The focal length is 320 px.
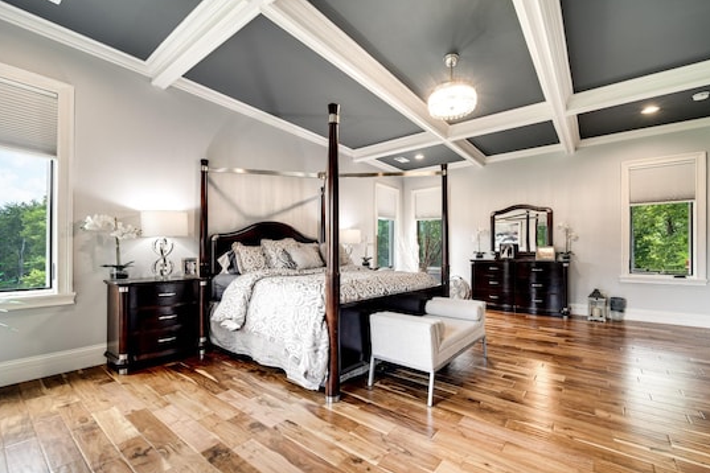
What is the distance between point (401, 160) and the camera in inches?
257

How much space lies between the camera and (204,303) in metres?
3.48

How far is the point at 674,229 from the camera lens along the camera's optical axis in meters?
4.72

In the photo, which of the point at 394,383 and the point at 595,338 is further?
the point at 595,338

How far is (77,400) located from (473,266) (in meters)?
5.68

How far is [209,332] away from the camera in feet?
11.7

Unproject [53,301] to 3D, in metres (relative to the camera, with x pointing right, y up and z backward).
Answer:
(-2.61, -0.58, -2.89)

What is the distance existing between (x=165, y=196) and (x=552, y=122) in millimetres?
5152

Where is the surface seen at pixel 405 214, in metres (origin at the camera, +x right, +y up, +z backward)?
(1.20, 0.50, -7.59)

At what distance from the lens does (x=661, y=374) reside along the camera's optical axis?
2758 millimetres

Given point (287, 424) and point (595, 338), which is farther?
point (595, 338)

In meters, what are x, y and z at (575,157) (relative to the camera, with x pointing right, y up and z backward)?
(3.86, 1.36, -5.52)

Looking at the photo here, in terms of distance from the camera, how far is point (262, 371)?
9.83 feet

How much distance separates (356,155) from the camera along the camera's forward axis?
6.21m

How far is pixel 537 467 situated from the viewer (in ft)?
5.30

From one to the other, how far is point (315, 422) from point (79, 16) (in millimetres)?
3662

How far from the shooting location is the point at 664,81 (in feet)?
11.0

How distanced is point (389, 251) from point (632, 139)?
15.6 ft

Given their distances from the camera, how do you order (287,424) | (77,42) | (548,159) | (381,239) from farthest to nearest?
1. (381,239)
2. (548,159)
3. (77,42)
4. (287,424)

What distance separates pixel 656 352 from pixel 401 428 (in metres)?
3.31

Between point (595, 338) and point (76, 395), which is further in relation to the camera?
point (595, 338)

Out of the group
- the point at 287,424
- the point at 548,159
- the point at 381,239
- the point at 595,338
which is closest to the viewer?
the point at 287,424

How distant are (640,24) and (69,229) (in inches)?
206
